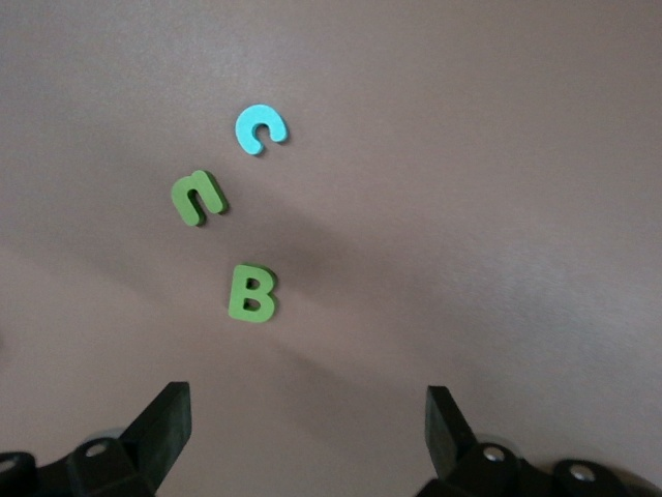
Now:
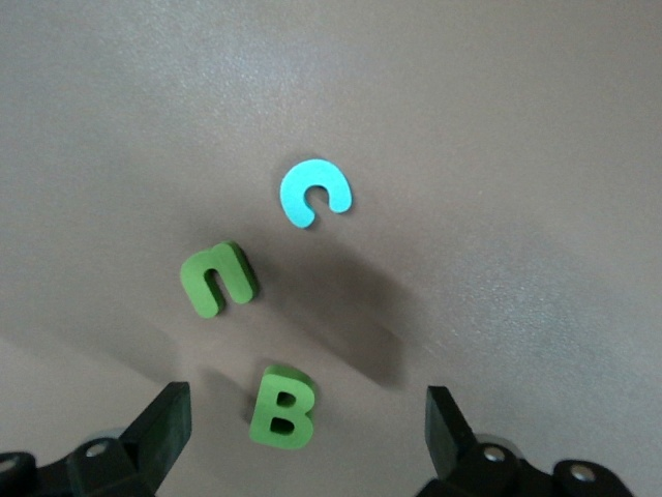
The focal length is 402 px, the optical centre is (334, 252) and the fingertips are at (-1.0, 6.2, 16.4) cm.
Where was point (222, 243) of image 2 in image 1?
[199, 170]
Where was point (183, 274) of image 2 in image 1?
[173, 194]
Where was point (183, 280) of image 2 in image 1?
[173, 198]
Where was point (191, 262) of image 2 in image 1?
[178, 185]
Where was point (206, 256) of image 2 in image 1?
[188, 180]
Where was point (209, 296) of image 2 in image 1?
[192, 209]
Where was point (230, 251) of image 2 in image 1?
[205, 175]
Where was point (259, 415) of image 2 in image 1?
[234, 297]
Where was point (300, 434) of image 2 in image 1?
[265, 310]
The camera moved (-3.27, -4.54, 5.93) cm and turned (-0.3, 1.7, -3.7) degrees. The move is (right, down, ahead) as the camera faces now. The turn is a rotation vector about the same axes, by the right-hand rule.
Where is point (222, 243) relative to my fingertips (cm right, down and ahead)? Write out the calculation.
Match in image 1: (199, 170)
Lens distortion: small
Corrected for the turn = (199, 170) rotated by (0.3, -1.7, 3.7) degrees = (191, 158)
Parallax in y = 158 - 243 = -85 px
Pixels from centre = 158 - 252 = -94 px
Depth = (focal length * move down - pixels from centre * move ahead) / parallax = (402 * (-4.54) - (-94) * 5.93) / (-85) = (-1825.08 - (-557.42)) / (-85) = -1267.66 / (-85) = 14.9 cm
Right of the camera = (x - centre x) * depth / focal length = (222 - 334) * 14.9 / 402 = -4.2 cm
Down from the camera = (y - centre y) * depth / focal length = (243 - 252) * 14.9 / 402 = -0.3 cm
Offset = (right, down, depth) - fingertips = (-4.2, -0.3, 14.9) - (-1.0, 6.2, 16.4) = (-3.2, -6.5, -1.5) cm
Between the fingers? no
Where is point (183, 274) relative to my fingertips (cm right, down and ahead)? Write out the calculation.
Match in image 1: (173, 194)
Lens distortion: small
Corrected for the turn = (173, 194) rotated by (0.3, -1.7, 3.7) degrees = (163, 180)
Parallax in y = 180 - 274 = -94 px
Pixels from centre = 180 - 252 = -72 px
Depth = (focal length * move down - pixels from centre * move ahead) / parallax = (402 * (-4.54) - (-72) * 5.93) / (-94) = (-1825.08 - (-426.96)) / (-94) = -1398.12 / (-94) = 14.9 cm
Right of the camera = (x - centre x) * depth / focal length = (183 - 334) * 14.9 / 402 = -5.6 cm
Down from the camera = (y - centre y) * depth / focal length = (274 - 252) * 14.9 / 402 = 0.8 cm
Offset = (right, down, depth) - fingertips = (-5.6, 0.8, 14.9) - (-1.0, 6.2, 16.4) = (-4.6, -5.4, -1.5) cm
Between the fingers? no
